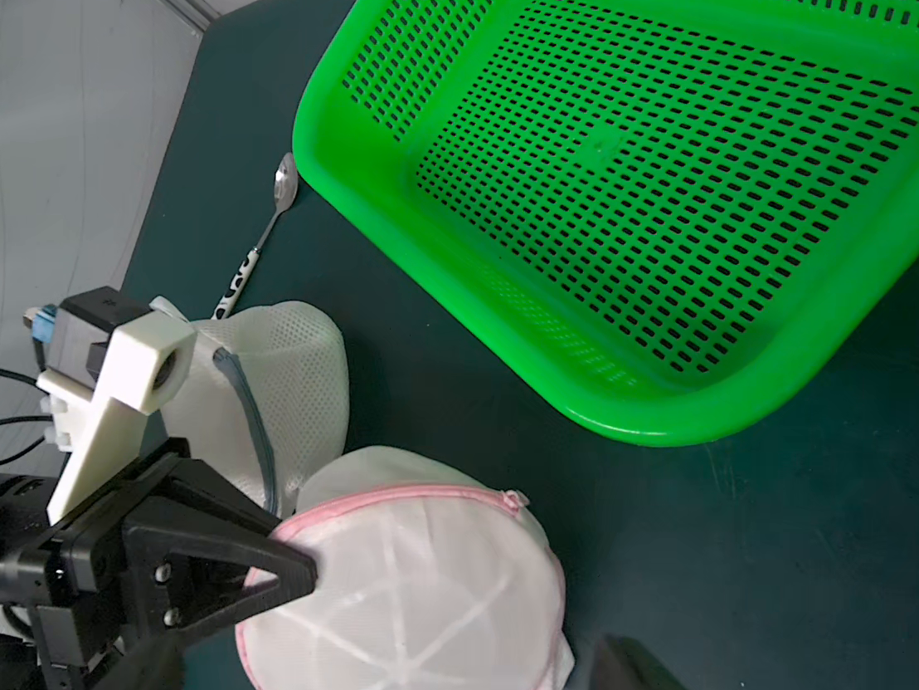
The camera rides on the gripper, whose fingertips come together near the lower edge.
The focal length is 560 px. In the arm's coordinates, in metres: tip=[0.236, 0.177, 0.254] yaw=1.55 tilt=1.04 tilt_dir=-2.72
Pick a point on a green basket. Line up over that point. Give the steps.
Green basket: pixel (665, 98)
Spot straight below the gripper: (677, 646)
Gap right in the picture ≈ 0.053 m (measured in the arm's xy plane; from this camera angle, the point appears left of the landing spot)
Gap up in the picture ≈ 0.292 m
Picture right, in the arm's axes = (cos(yaw), sin(yaw)) = (cos(1.55), sin(1.55)) = (0.021, 1.000)
Picture up, in the arm's axes = (-sin(yaw), cos(yaw)) = (-1.000, 0.021)
Move = gap right × picture right + gap up × picture up = 0.053 × (0.021, 1.000) + 0.292 × (-1.000, 0.021) = (-0.291, 0.059) m
Target = tip + move = (0.236, 0.177) + (-0.291, 0.059) = (-0.055, 0.236) m
Distance to move = √((-0.291)² + 0.059²) = 0.297 m
Already lined up (within 0.02 m)? 0.297 ≥ 0.02, so no
